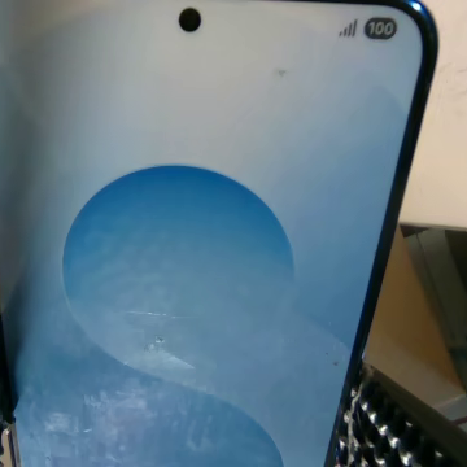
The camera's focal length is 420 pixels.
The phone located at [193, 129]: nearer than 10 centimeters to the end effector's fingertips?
yes
